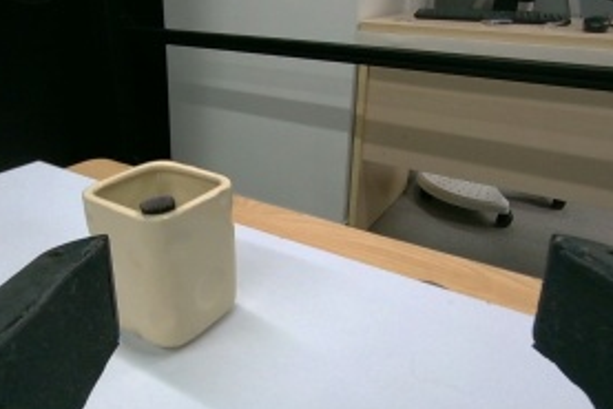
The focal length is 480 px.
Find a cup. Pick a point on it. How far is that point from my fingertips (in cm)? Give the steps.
Where the fingertips would meet: pixel (322, 253), depth ≈ 11.2 cm
Cup: pixel (160, 206), depth ≈ 28.4 cm
Ahead = object depth − fingertip depth = 28.4 − 11.2 = 17.2 cm
Right of the fingertips ≈ -8.2 cm
Down from the fingertips ≈ -1.7 cm
Straight-line distance = √(ahead² + right² + down²) = √(17.2² + (-8.2)² + (-1.7)²) = 19.1 cm
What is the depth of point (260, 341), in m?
0.346
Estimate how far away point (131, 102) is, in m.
1.522
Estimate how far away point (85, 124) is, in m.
1.459
